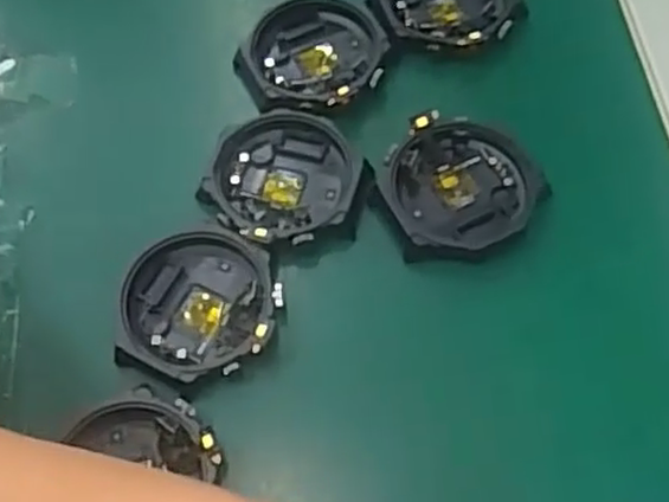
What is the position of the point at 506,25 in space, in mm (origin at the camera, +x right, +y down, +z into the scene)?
(62, -81, 303)

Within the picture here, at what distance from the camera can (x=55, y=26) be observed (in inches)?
23.80

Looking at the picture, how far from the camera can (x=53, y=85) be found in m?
0.66

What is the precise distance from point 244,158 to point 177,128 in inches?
15.93

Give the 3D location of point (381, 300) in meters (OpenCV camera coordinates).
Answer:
(0.016, 0.016, 0.274)

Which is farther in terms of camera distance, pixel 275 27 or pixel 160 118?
pixel 160 118

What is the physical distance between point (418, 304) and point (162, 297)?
8.3 centimetres

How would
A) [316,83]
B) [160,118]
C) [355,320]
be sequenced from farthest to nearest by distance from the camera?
[160,118], [316,83], [355,320]

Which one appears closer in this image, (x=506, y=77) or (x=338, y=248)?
(x=338, y=248)

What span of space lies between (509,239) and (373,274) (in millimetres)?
45

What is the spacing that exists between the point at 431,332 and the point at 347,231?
0.141 ft

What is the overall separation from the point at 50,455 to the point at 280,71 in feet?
0.60

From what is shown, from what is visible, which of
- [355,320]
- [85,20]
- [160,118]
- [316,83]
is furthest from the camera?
[160,118]

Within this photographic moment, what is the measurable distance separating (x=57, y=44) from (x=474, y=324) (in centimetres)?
46.6

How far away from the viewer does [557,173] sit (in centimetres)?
30.2

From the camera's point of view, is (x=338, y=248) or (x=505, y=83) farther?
(x=505, y=83)

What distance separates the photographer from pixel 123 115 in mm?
671

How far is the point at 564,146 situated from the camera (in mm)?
305

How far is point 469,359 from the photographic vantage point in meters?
0.27

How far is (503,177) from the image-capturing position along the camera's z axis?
0.28 metres

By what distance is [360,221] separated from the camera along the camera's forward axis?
0.905ft

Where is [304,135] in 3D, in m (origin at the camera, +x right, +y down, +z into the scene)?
(-0.010, -0.040, 0.288)

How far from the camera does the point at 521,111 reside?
0.31 meters
